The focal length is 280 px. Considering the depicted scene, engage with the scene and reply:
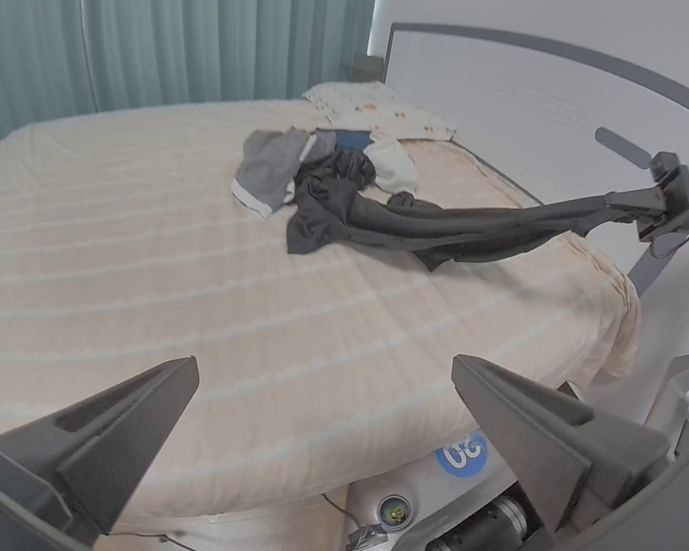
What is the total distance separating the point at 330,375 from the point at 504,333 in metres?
0.27

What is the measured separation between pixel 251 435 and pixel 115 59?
1885 mm

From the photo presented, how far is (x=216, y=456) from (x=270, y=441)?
0.06 metres

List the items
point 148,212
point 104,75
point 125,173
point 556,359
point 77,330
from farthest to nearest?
point 104,75, point 125,173, point 148,212, point 556,359, point 77,330

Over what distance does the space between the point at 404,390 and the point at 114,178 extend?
76.1 cm

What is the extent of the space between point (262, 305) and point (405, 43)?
53.66 inches

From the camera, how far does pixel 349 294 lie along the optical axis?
41.2 centimetres

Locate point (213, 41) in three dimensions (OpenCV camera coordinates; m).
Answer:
(-0.713, -1.267, 1.077)

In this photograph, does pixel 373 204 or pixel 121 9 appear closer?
pixel 373 204

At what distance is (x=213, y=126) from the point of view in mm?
828

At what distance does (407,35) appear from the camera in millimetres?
990

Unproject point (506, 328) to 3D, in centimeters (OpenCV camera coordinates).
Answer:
(25.1, 8.8, 40.3)

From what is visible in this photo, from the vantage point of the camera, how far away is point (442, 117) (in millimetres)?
958

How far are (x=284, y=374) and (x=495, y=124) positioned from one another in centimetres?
91.9

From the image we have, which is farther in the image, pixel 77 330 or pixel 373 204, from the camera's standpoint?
pixel 373 204

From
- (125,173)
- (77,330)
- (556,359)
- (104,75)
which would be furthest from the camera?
(104,75)

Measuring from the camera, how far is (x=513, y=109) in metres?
0.67

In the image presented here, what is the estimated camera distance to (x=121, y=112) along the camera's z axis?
35.86 inches

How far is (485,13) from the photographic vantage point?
2.040 ft

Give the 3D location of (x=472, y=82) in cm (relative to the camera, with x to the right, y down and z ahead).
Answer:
(46.5, -65.0, 77.3)

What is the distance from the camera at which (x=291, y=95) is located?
1.50 metres

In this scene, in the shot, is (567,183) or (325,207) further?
(567,183)

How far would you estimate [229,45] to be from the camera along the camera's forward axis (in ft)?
3.69
